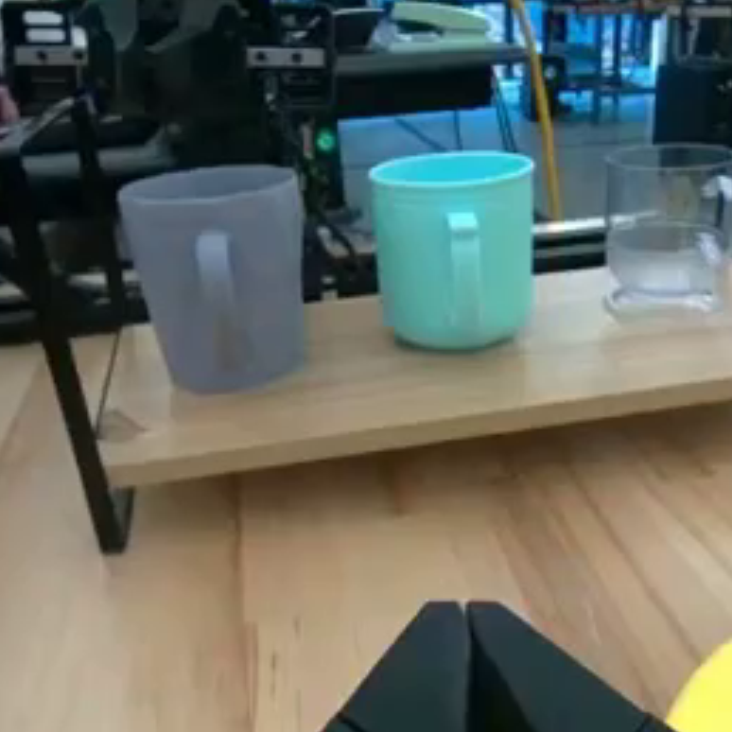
<question>Does the cyan mug at (446, 200) measure wider than 10 cm across?
Options: Yes | No</question>
<answer>No</answer>
<question>depth of the cyan mug at (446, 200)
Options: 43.8 cm | 23.2 cm</question>
<answer>43.8 cm</answer>
